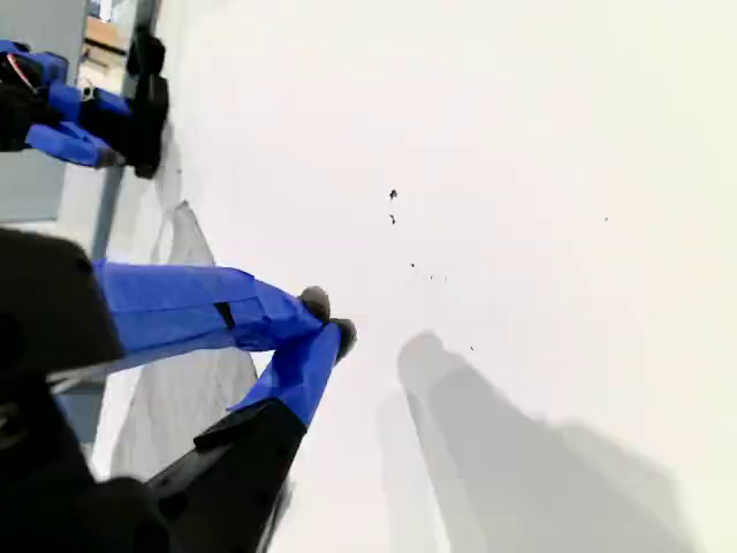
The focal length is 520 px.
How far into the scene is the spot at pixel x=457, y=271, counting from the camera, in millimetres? 134 mm
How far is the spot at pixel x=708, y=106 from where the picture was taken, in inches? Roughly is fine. 4 in
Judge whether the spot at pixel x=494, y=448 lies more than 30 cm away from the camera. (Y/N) N
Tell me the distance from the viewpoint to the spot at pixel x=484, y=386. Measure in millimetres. 123 mm
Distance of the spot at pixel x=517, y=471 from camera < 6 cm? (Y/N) N
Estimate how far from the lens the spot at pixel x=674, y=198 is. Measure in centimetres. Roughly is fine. 10 cm
